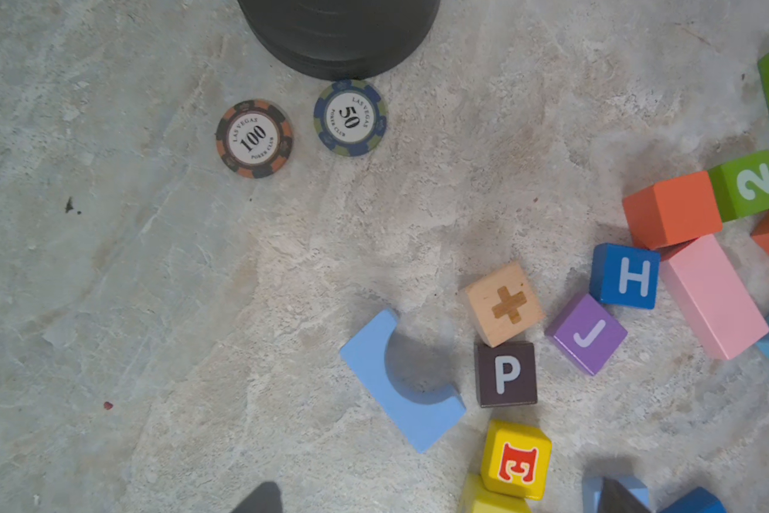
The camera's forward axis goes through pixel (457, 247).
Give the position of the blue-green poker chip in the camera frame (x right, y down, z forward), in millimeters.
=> (-49, -79, 214)
